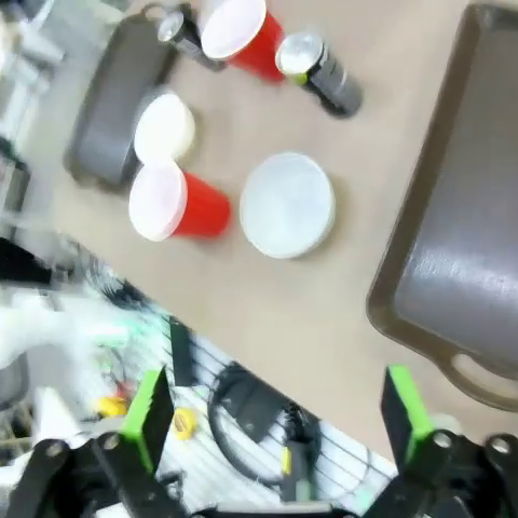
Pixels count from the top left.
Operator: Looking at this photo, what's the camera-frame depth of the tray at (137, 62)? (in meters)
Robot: 0.683m.
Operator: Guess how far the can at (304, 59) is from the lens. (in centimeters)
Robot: 33.9cm.
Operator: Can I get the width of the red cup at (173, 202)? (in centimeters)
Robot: 9.1cm.
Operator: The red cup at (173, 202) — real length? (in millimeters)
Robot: 131mm.
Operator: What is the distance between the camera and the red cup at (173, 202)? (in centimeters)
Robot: 44.2cm.
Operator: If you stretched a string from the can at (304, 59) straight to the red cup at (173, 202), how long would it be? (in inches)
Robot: 8.6in.
